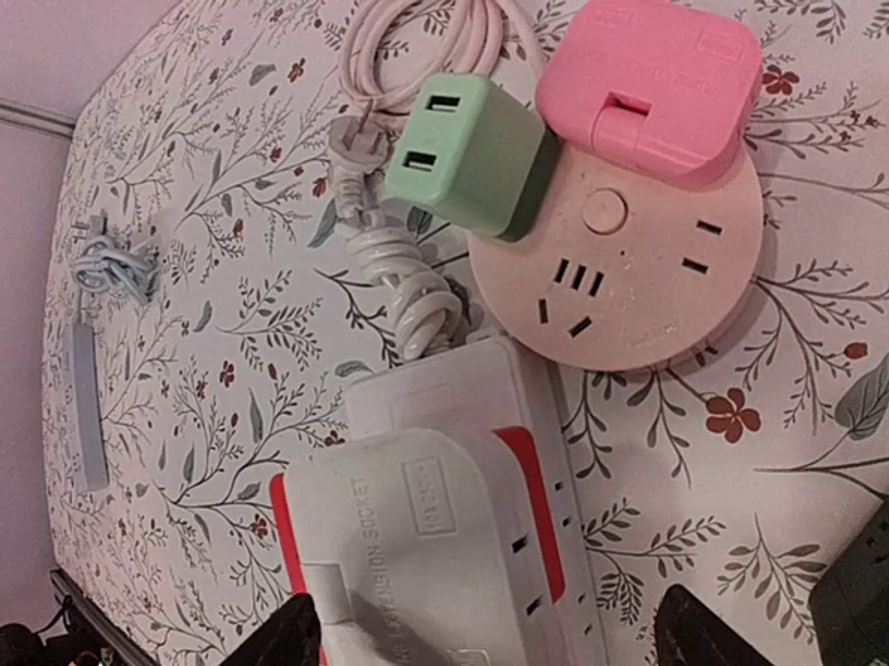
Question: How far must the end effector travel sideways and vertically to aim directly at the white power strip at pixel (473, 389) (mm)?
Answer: 3mm to the left, 5mm up

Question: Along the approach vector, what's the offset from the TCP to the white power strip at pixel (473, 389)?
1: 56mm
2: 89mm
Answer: 2

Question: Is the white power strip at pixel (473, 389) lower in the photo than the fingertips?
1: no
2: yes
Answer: 1

